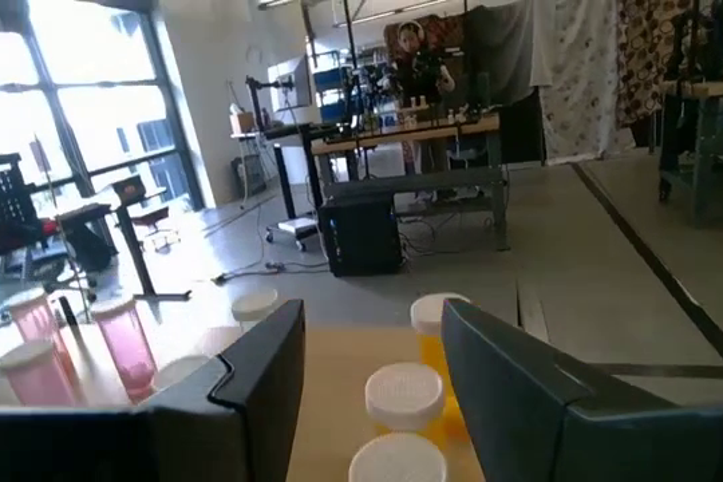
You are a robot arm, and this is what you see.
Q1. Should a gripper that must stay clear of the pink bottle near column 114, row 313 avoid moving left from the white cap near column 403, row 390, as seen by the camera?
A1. Yes.

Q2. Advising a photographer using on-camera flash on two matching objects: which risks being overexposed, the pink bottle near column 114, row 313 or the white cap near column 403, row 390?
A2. The white cap.

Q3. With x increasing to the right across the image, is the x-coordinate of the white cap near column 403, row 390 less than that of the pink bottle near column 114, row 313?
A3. No.

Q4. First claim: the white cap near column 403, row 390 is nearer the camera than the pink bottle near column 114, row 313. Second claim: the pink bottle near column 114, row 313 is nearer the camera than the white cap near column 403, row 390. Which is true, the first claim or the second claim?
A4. The first claim.

